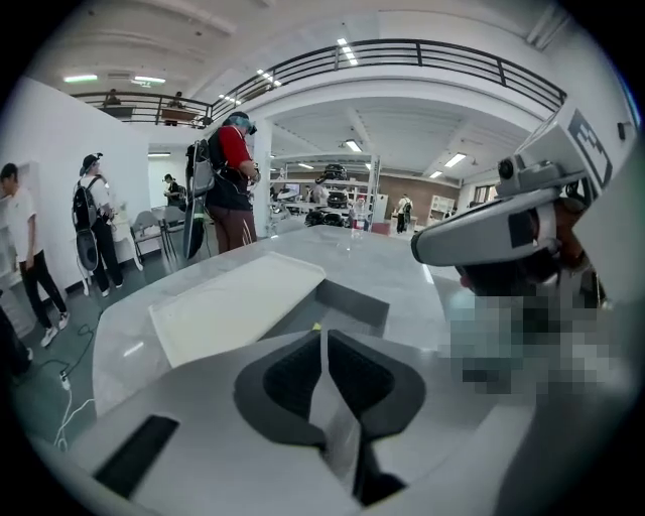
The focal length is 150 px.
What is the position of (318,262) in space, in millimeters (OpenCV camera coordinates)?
(-11, 16, 505)

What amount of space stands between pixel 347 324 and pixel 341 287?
6.6 centimetres

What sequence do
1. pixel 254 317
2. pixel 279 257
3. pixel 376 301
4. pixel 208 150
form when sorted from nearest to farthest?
pixel 254 317 < pixel 376 301 < pixel 279 257 < pixel 208 150

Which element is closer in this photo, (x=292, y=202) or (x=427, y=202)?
(x=292, y=202)

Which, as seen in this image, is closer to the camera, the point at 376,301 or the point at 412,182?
the point at 376,301

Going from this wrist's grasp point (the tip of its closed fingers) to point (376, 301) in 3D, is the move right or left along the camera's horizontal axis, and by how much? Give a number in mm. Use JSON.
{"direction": "right", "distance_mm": 85}

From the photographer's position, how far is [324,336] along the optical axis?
23.1 centimetres

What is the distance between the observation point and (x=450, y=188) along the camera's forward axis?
4.406 metres

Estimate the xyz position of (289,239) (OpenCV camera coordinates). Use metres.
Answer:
(-0.158, -0.090, 0.727)

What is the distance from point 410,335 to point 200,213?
123.6cm

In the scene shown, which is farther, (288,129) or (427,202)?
(427,202)

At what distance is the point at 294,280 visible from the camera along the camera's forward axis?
255mm

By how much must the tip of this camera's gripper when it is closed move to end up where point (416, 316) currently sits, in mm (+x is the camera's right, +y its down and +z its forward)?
(192, 72, 170)

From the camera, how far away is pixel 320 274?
282 mm

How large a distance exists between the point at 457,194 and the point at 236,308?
7.118 m

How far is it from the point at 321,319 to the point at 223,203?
1.045 metres

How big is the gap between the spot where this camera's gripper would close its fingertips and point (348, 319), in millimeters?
172

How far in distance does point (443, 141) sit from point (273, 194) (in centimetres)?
408.9

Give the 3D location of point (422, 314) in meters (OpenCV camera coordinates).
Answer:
(0.219, 0.125, 0.285)

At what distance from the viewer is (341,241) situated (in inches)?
29.06

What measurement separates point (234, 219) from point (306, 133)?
3.949m

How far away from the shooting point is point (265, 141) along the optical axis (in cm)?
238.9

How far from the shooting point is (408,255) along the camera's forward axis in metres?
0.619

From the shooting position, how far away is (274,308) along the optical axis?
0.622 ft

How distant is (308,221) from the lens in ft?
8.506

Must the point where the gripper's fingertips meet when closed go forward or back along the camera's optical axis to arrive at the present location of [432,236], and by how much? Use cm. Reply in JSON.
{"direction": "back", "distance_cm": 2.3}

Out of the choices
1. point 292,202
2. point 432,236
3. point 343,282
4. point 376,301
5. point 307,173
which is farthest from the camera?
point 307,173
